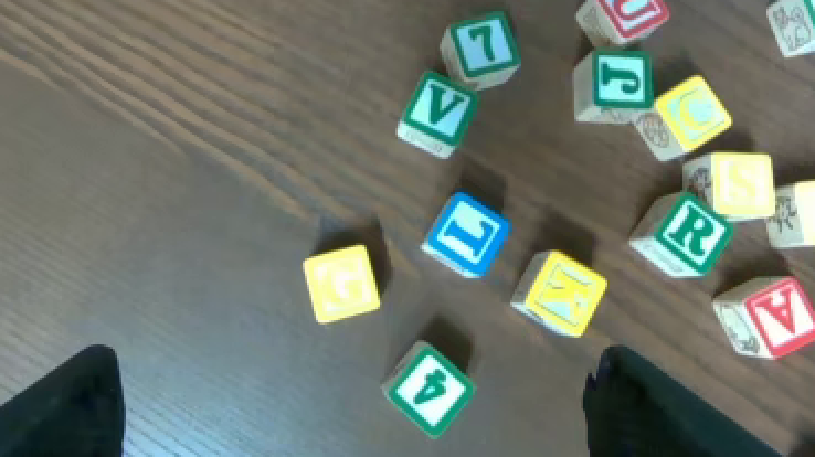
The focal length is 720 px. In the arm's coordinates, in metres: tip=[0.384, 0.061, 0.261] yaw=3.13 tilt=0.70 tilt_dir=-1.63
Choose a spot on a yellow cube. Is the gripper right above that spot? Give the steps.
Yellow cube: at (341, 288)
Going straight down, the gripper lands at: (322, 333)
Error right in the picture ≈ 0.008 m
Error up in the picture ≈ 0.021 m
Picture right, in the arm's axes = (cos(yaw), sin(yaw)) = (cos(3.13), sin(3.13)) = (-1.000, 0.012)
Picture up, in the arm's axes = (-sin(yaw), cos(yaw)) = (-0.012, -1.000)
Move = error right × picture right + error up × picture up = 0.008 × (-1.000, 0.012) + 0.021 × (-0.012, -1.000) = (-0.008, -0.021) m
New position = tip + move = (0.384, 0.061) + (-0.008, -0.021) = (0.376, 0.040) m
Distance to move = √((-0.008)² + (-0.021)²) = 0.022 m
Lined up (within 0.02 m)? 0.022 ≥ 0.02, so no
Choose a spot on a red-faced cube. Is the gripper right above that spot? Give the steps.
Red-faced cube: at (621, 14)
Going straight down, the gripper lands at: (322, 333)
Error right in the picture ≈ 0.147 m
Error up in the picture ≈ 0.158 m
Picture right, in the arm's axes = (cos(yaw), sin(yaw)) = (cos(3.13), sin(3.13)) = (-1.000, 0.012)
Picture up, in the arm's axes = (-sin(yaw), cos(yaw)) = (-0.012, -1.000)
Move = error right × picture right + error up × picture up = 0.147 × (-1.000, 0.012) + 0.158 × (-0.012, -1.000) = (-0.149, -0.156) m
New position = tip + move = (0.384, 0.061) + (-0.149, -0.156) = (0.235, -0.095) m
Distance to move = √((-0.149)² + (-0.156)²) = 0.216 m
Lined up (within 0.02 m)? 0.216 ≥ 0.02, so no
